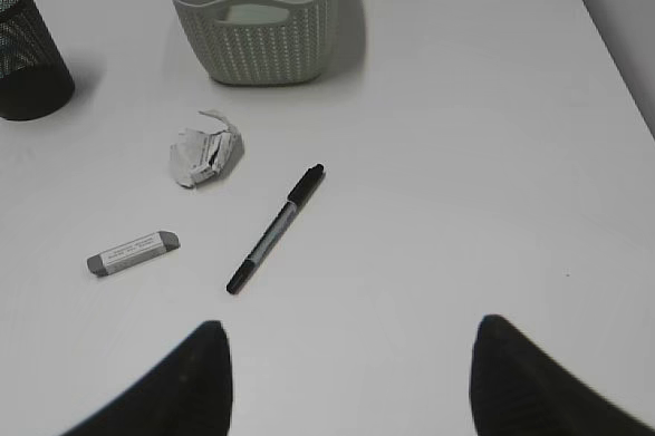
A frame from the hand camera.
Measured against the claw, the black pen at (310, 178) lies left.
Relative to the camera, the eraser sits at a depth of 16 inches.
The remaining forward travel before the fingers are even with the black pen is 13 inches.
The TCP must translate sideways to align with the eraser, by 6 inches left.
